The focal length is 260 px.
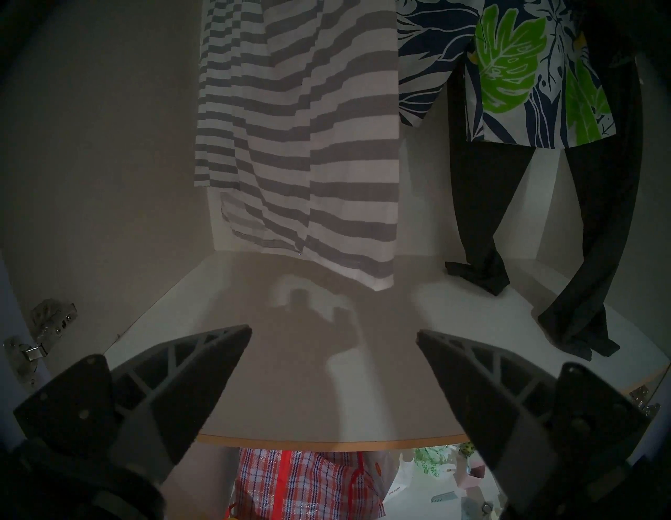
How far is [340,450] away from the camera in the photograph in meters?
0.225

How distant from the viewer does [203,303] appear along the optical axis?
45.1cm

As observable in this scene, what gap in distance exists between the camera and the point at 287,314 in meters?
0.429

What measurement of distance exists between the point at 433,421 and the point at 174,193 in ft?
1.931

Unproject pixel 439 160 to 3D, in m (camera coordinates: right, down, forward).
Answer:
(0.270, -0.251, 0.624)

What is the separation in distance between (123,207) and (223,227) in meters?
0.324

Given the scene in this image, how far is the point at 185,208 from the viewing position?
547mm

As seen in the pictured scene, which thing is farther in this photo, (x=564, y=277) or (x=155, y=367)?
(x=564, y=277)

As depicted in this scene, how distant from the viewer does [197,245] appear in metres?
0.606

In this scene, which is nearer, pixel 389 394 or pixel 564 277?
pixel 389 394

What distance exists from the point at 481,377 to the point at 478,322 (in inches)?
16.34

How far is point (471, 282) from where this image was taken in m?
0.557

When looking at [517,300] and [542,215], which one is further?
[542,215]

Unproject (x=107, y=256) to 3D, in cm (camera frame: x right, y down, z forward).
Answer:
(-32.4, -0.3, 32.0)

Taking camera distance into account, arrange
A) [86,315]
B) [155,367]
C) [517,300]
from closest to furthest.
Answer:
[155,367] → [86,315] → [517,300]

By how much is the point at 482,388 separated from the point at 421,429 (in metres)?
0.224

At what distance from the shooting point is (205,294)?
0.479 metres

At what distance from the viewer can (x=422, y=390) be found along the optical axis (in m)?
0.287

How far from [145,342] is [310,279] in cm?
32.2

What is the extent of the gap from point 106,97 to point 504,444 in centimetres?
50.7

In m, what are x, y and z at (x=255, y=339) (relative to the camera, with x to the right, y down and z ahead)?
(-0.113, 0.118, 0.366)

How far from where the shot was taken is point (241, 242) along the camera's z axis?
69.4cm

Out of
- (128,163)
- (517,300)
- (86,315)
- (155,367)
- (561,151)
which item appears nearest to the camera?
(155,367)
